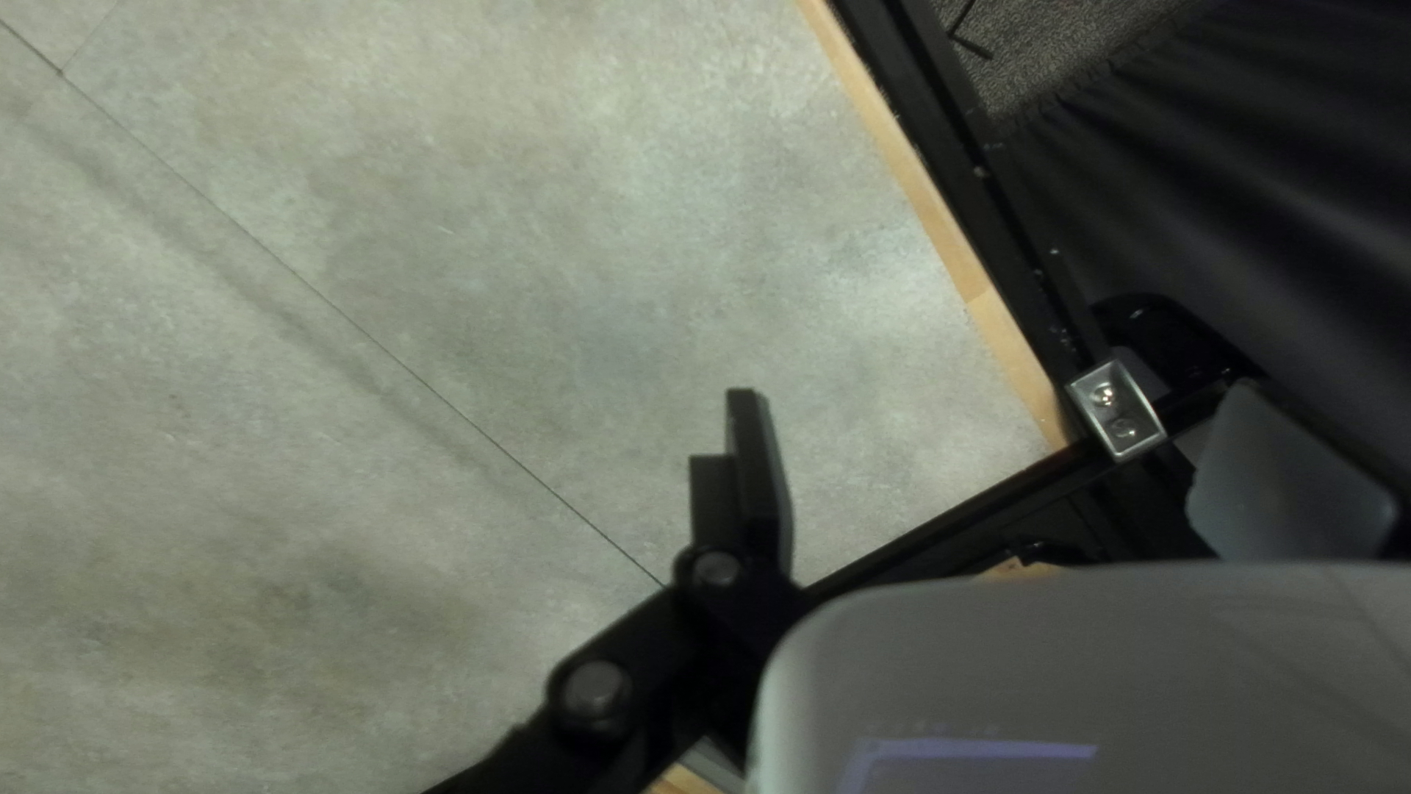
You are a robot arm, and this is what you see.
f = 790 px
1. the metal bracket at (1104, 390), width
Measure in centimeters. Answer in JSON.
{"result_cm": 2.0}
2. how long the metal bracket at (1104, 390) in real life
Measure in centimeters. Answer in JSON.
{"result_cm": 3.4}
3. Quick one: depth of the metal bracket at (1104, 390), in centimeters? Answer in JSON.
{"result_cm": 28.2}
